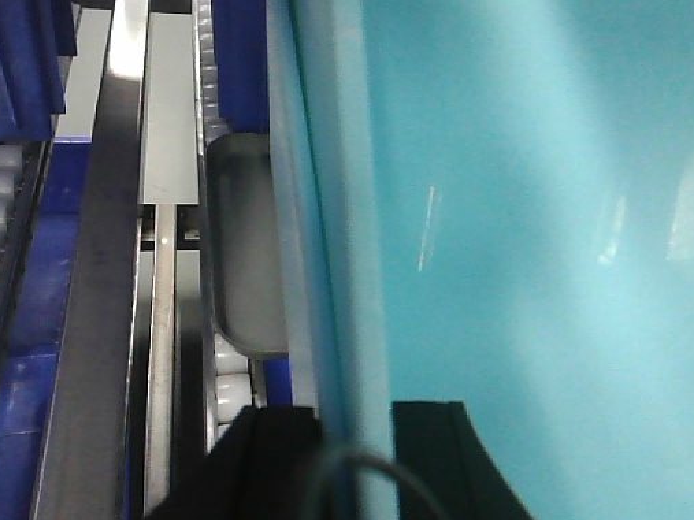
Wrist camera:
[request] How far is the pale blue bin near column 561, row 230 from me, looking through this camera? Give it in m.
[reply] 0.215
[request] In terms of distance to the camera, which is greater: the point at column 249, row 474 or the point at column 597, row 159?
[reply] point at column 597, row 159
[request] Which is farther away in this picture, the point at column 111, row 370 or the point at column 374, row 352?
[reply] point at column 111, row 370
[request] Let me know the depth of the point at column 555, row 11. Give it in m.
[reply] 0.217
